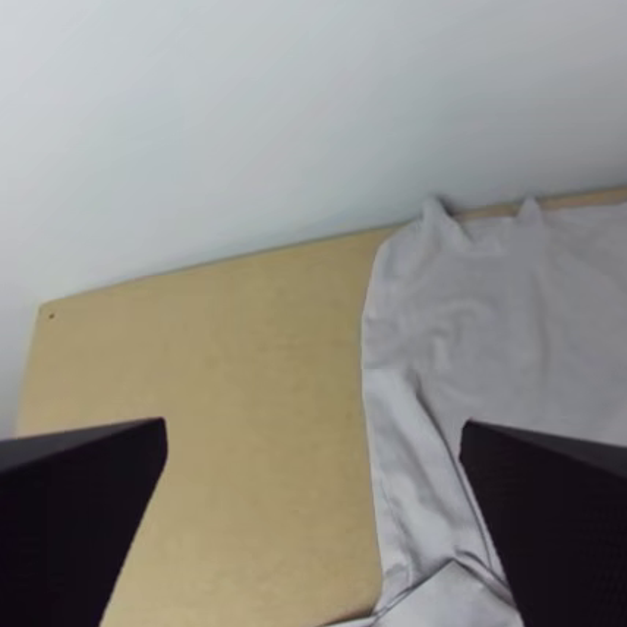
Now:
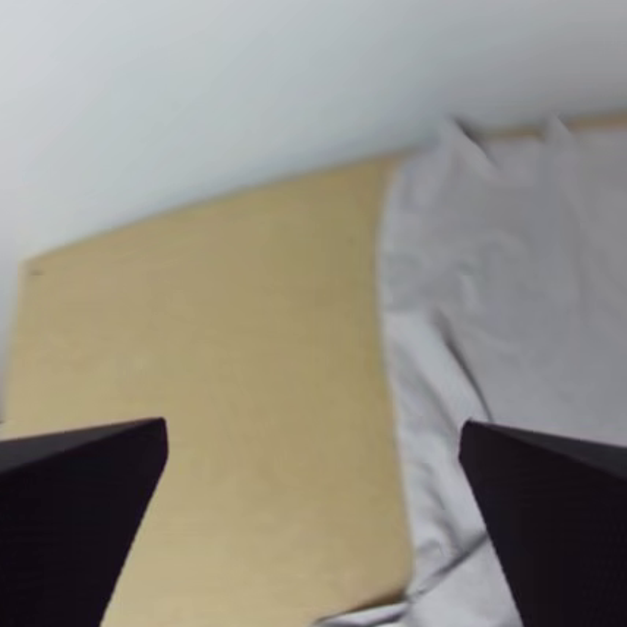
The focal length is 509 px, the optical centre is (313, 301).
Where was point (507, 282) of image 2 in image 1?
[475, 344]
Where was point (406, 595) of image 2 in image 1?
[374, 611]
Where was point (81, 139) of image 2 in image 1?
[101, 198]
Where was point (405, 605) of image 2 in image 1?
[372, 620]
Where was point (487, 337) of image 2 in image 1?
[454, 392]
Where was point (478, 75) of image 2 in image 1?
[458, 157]
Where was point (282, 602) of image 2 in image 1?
[263, 616]
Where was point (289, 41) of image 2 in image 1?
[291, 124]
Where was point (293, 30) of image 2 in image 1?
[295, 114]
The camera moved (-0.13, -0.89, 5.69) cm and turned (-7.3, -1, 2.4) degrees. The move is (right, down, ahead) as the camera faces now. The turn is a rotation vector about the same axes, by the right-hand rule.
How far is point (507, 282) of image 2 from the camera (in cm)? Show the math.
In image 1: (475, 344)
Lens distortion: too large to triangulate
Estimated depth ≈ 41.1 cm
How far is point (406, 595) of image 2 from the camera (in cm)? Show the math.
In image 1: (374, 611)
Lens distortion: too large to triangulate
Estimated depth ≈ 29.0 cm
